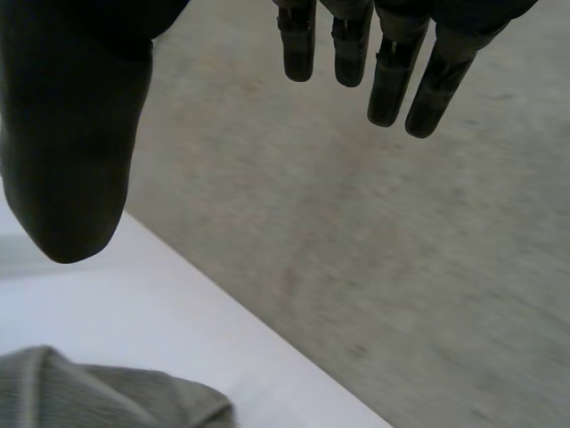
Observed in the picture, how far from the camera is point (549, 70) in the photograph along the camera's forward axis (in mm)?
555

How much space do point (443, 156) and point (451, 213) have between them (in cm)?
10.0

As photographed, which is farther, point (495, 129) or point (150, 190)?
point (150, 190)

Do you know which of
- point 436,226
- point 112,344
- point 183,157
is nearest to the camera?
point 112,344

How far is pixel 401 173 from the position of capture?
0.630 m

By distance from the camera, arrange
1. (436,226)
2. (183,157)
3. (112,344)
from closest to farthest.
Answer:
(112,344), (436,226), (183,157)

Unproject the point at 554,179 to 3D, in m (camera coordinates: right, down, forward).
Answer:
(0.425, -0.049, 0.542)

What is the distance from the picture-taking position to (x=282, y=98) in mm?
728

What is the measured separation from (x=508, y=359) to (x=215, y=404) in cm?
46.5

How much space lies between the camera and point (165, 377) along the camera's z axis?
0.361m

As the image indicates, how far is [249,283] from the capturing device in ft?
2.395

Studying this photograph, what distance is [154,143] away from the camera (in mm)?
851

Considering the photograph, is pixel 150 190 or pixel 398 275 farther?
pixel 150 190

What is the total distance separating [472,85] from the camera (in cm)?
59.4

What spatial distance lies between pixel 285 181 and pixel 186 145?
0.869ft

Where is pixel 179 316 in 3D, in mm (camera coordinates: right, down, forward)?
(-170, 174, 582)

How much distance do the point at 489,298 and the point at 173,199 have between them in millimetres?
664

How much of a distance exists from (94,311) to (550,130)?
0.739 m

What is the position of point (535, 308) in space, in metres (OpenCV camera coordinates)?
(0.394, 0.152, 0.540)

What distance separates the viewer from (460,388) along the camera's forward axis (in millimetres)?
571

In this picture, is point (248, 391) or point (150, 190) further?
point (150, 190)

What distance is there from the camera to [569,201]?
53.3cm

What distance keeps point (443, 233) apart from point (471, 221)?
0.158 ft
